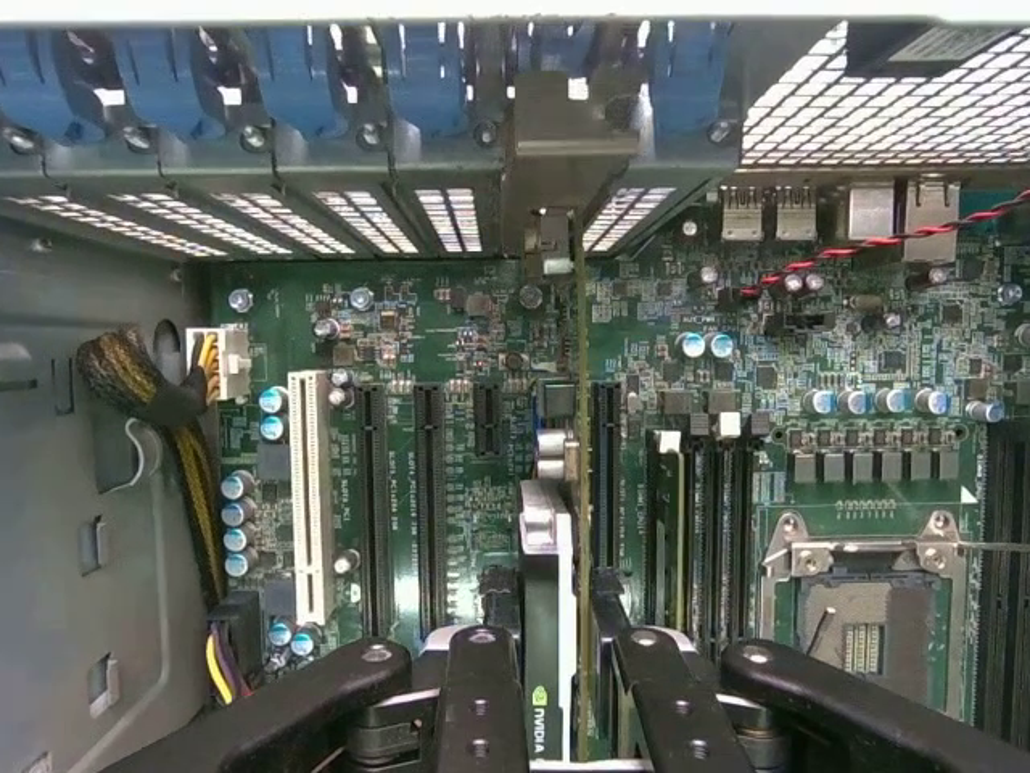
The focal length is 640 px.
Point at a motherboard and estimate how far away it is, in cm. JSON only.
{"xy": [789, 435], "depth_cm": 22.6}
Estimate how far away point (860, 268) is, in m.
0.217
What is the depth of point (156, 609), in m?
0.195
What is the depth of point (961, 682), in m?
0.234
